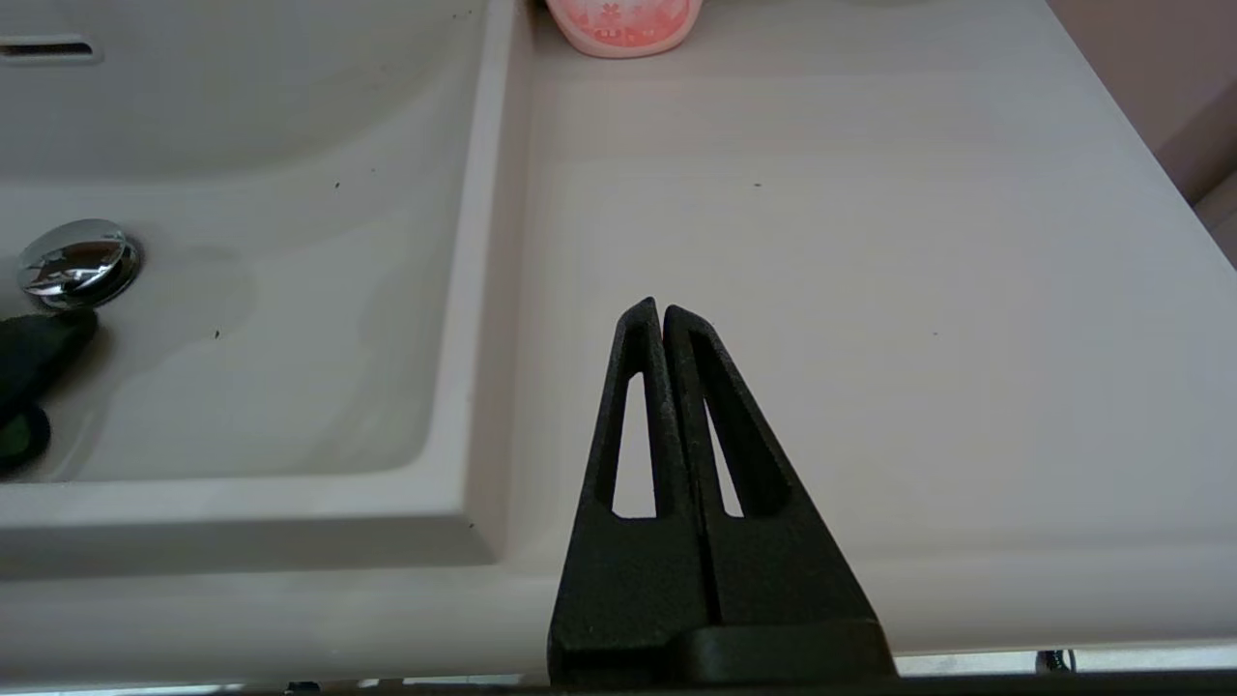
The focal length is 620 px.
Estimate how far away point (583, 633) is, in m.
0.066
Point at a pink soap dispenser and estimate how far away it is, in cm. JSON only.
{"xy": [638, 32], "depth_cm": 39.5}
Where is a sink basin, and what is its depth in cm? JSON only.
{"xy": [285, 133], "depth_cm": 42.1}
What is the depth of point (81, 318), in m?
0.371
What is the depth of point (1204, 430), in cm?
26.8
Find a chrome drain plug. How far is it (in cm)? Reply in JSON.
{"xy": [79, 264], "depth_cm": 39.6}
